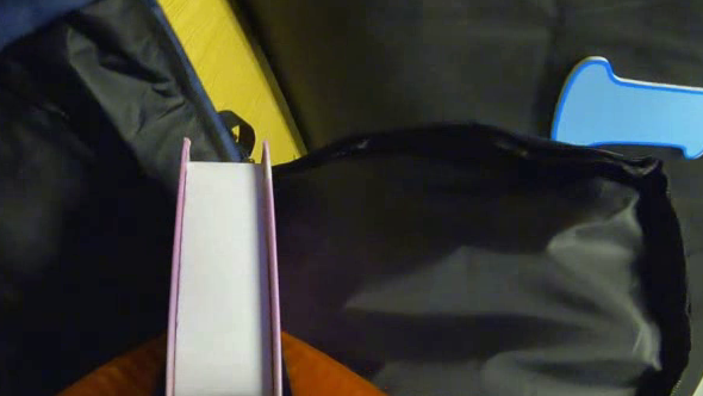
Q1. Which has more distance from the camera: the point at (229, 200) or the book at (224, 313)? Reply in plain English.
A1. The farther one is the point at (229, 200).

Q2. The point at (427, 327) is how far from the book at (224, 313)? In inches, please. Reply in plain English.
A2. About 5 inches.

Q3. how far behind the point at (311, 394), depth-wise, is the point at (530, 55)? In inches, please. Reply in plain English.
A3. By about 8 inches.

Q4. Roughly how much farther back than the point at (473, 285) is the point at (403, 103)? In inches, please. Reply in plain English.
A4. Around 9 inches, I think.

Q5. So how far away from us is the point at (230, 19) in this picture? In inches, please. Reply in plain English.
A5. About 13 inches.

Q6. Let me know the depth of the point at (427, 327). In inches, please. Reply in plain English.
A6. I'd say 7 inches.

